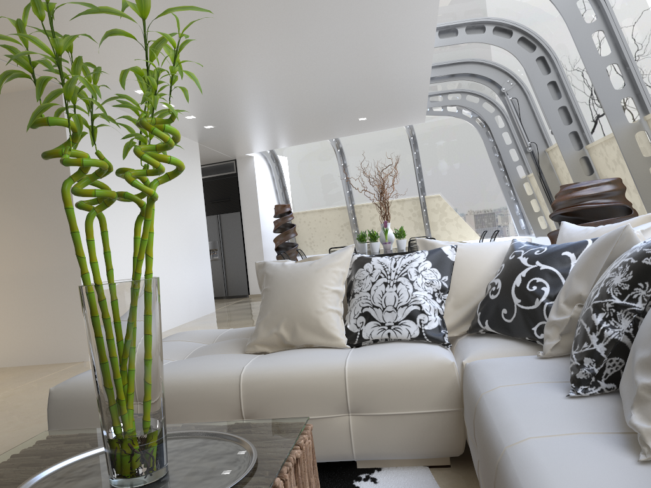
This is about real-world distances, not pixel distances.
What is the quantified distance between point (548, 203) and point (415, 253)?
215 inches

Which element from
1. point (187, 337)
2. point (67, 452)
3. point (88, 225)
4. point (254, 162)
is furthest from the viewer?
point (254, 162)

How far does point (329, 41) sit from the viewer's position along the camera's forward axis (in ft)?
17.7

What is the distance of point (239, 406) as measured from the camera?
241cm

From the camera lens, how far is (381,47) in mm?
5725

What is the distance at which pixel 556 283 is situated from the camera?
7.59 feet

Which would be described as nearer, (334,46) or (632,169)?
(632,169)

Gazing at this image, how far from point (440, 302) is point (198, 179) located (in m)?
7.44

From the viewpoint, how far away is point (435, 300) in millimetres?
2676

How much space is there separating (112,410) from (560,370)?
1393mm

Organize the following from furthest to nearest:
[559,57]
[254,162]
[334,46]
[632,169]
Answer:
[254,162]
[559,57]
[334,46]
[632,169]

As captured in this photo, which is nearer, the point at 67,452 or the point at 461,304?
the point at 67,452

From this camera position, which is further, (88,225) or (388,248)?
(388,248)

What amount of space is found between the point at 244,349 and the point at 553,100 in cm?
478

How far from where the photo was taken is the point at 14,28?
14.5 feet

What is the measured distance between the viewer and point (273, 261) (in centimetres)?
313

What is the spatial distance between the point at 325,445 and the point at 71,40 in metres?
1.78

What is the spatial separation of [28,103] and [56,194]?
101 centimetres

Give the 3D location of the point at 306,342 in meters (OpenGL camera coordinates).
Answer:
(-0.09, -0.47, -2.71)

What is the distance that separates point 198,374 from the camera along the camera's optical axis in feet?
8.18

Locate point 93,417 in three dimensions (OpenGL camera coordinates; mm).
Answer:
(-1032, -772, -2504)

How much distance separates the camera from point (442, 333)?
8.38ft

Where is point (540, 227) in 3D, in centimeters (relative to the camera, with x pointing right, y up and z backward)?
(346, 26, -909)
